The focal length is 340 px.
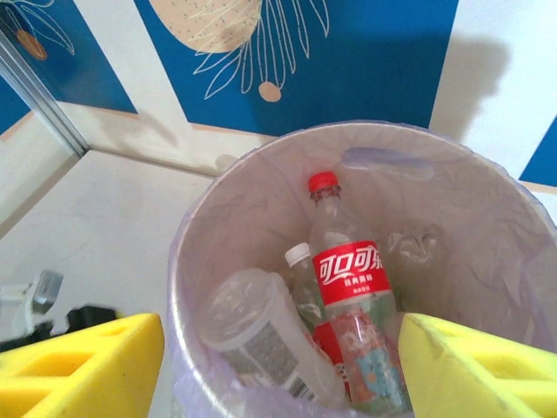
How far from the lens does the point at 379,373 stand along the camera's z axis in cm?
25.9

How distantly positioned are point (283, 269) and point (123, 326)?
1.150ft

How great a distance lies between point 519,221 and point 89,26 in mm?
647

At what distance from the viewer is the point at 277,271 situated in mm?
422

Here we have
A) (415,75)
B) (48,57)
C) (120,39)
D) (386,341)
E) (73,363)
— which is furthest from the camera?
(48,57)

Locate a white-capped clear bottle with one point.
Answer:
[301, 261]

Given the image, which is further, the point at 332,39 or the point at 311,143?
the point at 332,39

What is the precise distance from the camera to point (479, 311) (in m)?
0.306

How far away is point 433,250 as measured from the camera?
1.072 feet

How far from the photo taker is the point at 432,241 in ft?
1.076

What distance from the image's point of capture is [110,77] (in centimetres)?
63.4

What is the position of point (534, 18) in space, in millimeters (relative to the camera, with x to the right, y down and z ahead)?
(238, -176, 314)

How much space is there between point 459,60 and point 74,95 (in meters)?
0.734

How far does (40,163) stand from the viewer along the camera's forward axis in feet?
2.668

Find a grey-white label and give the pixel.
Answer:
(255, 340)

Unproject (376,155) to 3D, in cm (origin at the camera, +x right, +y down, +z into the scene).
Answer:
(9.4, -5.1, 32.4)

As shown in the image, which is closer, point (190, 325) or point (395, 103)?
point (190, 325)

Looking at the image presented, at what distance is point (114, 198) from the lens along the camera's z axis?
73.5 centimetres

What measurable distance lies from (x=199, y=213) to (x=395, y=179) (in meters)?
0.191
